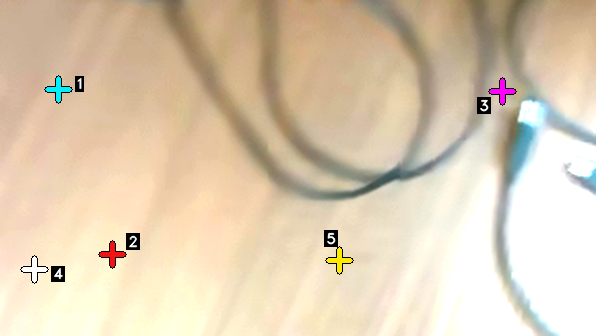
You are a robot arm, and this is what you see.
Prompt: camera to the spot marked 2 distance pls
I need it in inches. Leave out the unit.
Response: 14.9

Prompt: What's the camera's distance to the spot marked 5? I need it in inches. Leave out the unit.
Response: 14.9

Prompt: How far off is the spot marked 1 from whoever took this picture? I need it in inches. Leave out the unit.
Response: 15.6

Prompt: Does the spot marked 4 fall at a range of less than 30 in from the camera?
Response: Yes

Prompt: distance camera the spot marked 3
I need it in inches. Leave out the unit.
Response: 15.8

